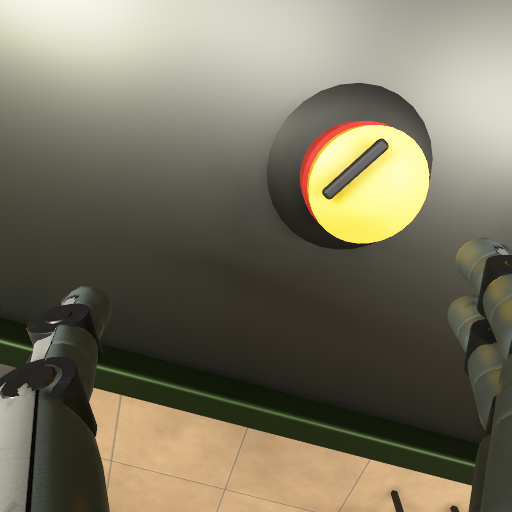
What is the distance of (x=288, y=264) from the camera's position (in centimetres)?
26.8

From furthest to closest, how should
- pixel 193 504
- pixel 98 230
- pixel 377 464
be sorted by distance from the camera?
pixel 193 504, pixel 377 464, pixel 98 230

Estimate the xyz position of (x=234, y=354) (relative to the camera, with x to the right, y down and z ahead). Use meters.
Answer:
(-0.020, 0.092, 0.305)

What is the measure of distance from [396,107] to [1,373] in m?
0.988

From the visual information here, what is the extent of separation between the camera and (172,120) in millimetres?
233

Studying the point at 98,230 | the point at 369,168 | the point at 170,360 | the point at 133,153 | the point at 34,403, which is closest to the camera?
the point at 34,403

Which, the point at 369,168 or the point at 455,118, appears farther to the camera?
the point at 455,118

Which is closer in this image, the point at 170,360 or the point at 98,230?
the point at 98,230

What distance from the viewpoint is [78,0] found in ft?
0.689

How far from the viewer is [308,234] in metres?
0.224

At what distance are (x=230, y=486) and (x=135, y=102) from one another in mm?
1940

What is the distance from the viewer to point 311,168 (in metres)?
0.165

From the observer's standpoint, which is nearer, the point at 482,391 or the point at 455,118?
the point at 482,391

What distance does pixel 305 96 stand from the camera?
0.222m

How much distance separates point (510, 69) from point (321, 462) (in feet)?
5.780

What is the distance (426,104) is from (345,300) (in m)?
0.156

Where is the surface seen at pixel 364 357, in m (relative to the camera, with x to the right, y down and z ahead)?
(0.099, 0.092, 0.297)

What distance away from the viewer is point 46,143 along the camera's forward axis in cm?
24.5

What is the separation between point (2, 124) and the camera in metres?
0.242

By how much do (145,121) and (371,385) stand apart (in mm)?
298

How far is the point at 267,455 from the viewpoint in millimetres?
1575

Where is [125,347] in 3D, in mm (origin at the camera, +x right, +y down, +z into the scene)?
(-124, 87, 311)

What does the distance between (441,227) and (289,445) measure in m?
1.583
